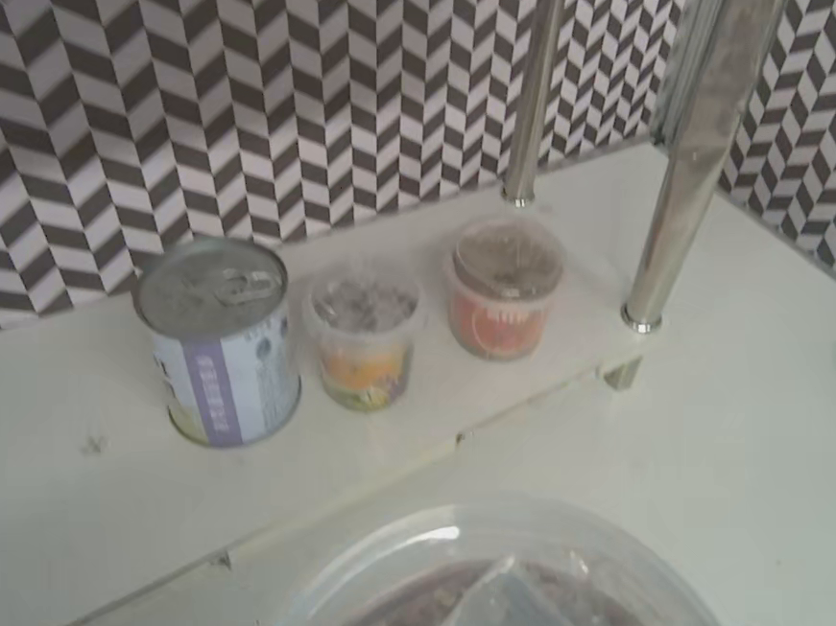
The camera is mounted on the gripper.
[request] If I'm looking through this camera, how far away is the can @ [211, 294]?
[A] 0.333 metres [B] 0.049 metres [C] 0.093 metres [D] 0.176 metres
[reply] [A]
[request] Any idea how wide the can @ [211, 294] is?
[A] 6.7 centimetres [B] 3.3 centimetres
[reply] [A]
